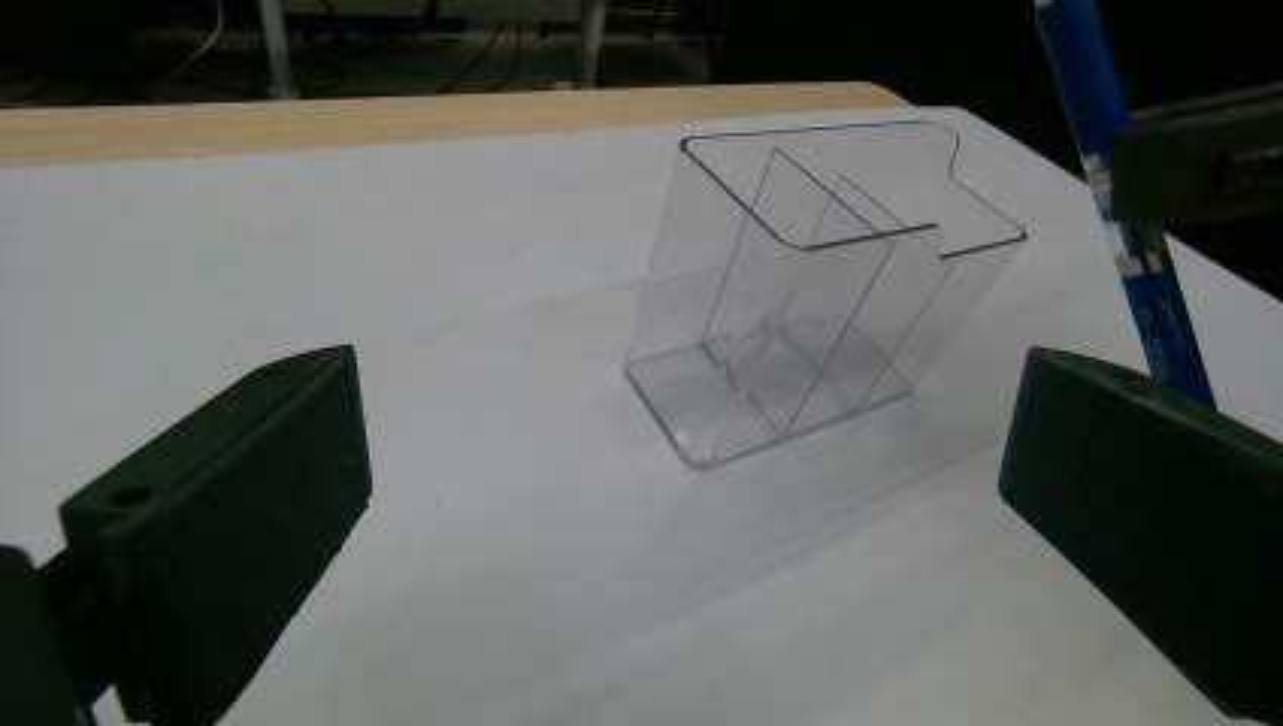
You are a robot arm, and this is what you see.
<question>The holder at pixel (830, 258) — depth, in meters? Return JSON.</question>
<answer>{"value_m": 0.182}</answer>
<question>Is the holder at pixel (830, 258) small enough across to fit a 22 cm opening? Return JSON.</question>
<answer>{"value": true}</answer>
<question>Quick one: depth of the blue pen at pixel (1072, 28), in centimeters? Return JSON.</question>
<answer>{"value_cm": 15.5}</answer>
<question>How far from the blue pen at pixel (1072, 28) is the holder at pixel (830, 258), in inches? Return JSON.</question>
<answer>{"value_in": 3.0}</answer>
